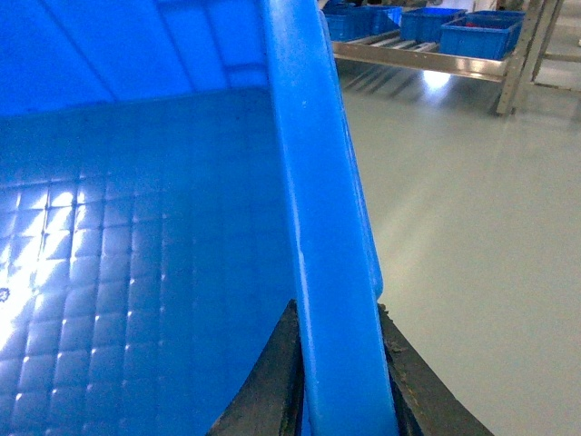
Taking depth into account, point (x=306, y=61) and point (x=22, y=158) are 0.282 meters apart.
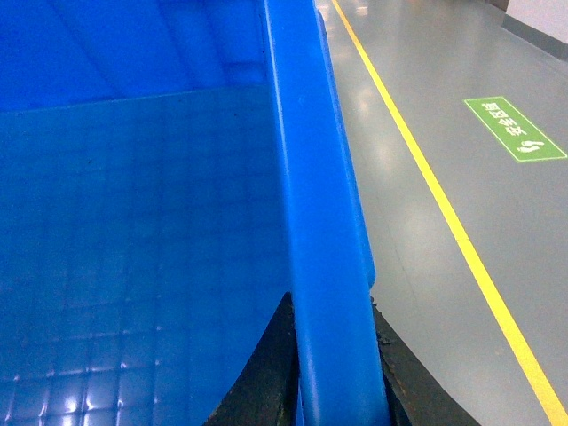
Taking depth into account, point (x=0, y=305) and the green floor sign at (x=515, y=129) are 2.416 meters apart.
